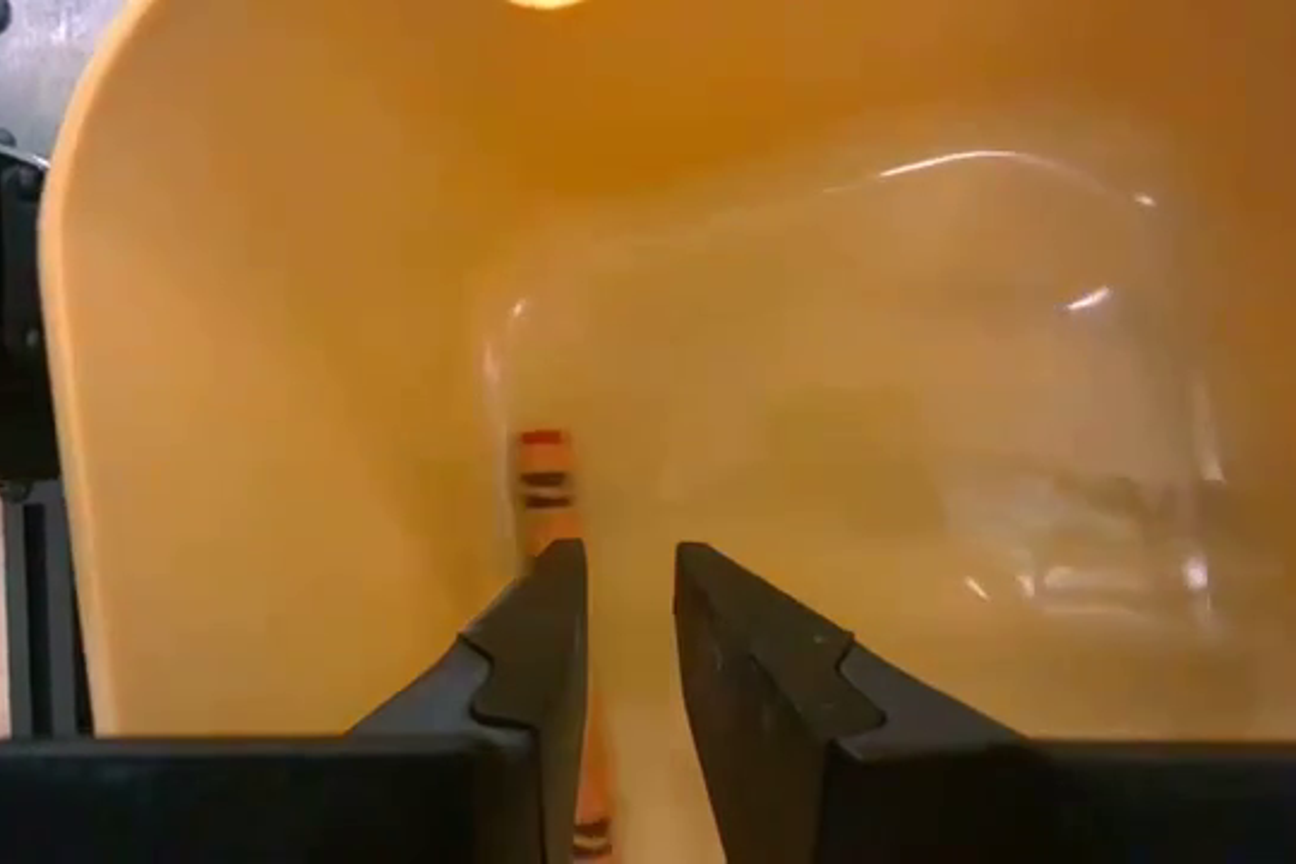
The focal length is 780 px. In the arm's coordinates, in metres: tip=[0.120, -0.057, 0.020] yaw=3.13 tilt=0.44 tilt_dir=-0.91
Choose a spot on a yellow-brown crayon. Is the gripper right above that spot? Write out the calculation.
Yellow-brown crayon: at (546, 457)
Going straight down, the gripper lands at: (665, 545)
Error right in the image ≈ -0.021 m
Error up in the image ≈ 0.016 m
Image right, in the arm's axes = (cos(yaw), sin(yaw)) = (cos(3.13), sin(3.13)) = (-1.000, 0.012)
Image up, in the arm's axes = (-sin(yaw), cos(yaw)) = (-0.012, -1.000)
Move = error right · image right + error up · image up = -0.021 · (-1.000, 0.012) + 0.016 · (-0.012, -1.000) = (0.021, -0.016) m
New position = tip + move = (0.120, -0.057) + (0.021, -0.016) = (0.141, -0.073) m
Length of the move = √(0.021² + (-0.016)²) = 0.026 m
Lined up (within 0.02 m)? 0.026 ≥ 0.02, so no
